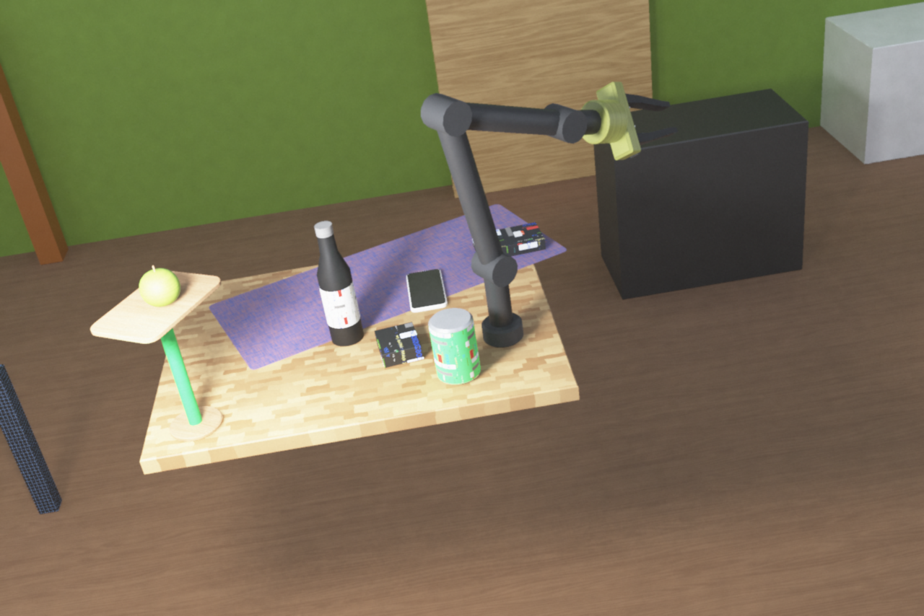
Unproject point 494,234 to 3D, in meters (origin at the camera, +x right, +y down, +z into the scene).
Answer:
(0.053, -0.120, 1.723)

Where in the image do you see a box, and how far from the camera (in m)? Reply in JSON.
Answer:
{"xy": [398, 345], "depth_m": 1.821}

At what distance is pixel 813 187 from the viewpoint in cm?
420.7

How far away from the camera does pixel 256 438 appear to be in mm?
1690

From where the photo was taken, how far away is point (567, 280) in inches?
150.79

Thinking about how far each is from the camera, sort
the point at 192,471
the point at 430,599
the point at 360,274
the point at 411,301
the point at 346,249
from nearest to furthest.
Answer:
the point at 411,301
the point at 360,274
the point at 430,599
the point at 192,471
the point at 346,249

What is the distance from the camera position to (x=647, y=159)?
134.02 inches

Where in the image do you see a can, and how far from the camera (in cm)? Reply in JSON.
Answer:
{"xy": [455, 346], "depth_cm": 170.0}

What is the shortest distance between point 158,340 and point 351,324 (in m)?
2.173

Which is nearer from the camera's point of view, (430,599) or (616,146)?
(616,146)

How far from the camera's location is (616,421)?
309.4cm

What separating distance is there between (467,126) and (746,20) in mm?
3216

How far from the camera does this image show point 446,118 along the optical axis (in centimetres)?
156.9

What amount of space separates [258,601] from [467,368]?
125.0cm

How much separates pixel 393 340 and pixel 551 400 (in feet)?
1.018

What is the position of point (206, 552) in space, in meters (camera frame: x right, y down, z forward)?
(-0.693, 0.662, 2.842)

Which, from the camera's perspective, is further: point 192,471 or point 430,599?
point 192,471

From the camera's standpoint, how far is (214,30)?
424.2cm

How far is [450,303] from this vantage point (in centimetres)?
197.5
